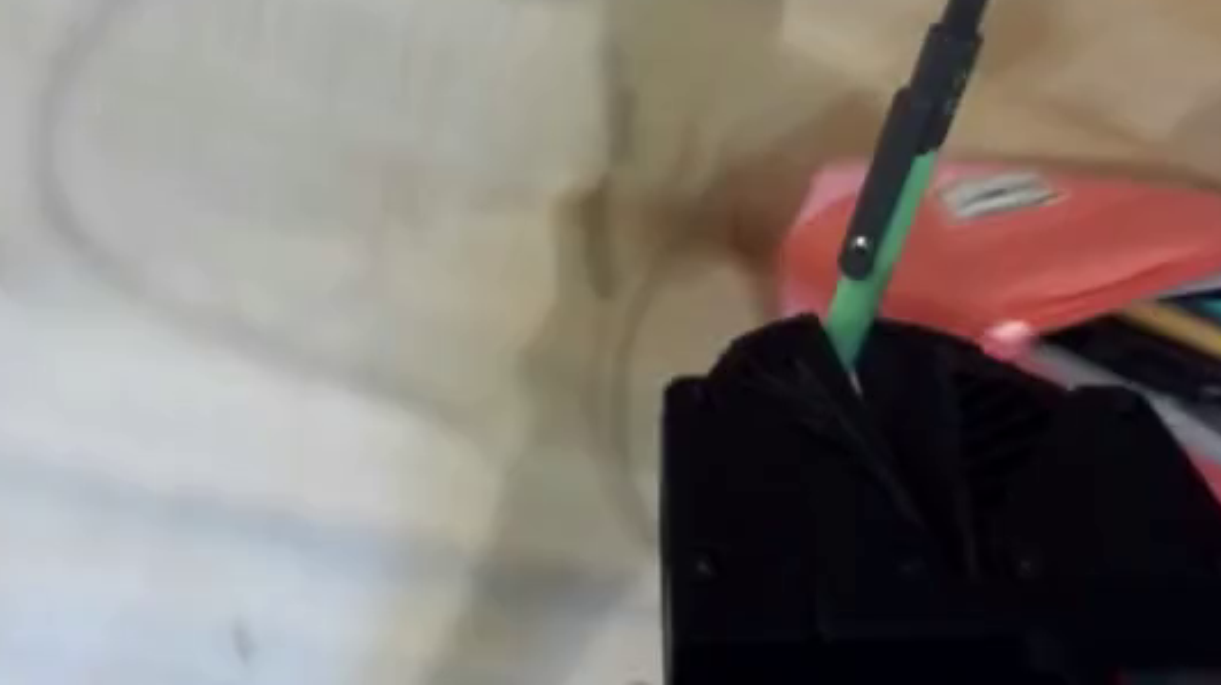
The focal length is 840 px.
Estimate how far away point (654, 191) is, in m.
0.305
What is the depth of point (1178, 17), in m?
0.316
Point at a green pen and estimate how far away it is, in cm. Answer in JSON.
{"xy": [925, 102], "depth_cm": 18.0}
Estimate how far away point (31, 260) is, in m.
0.278
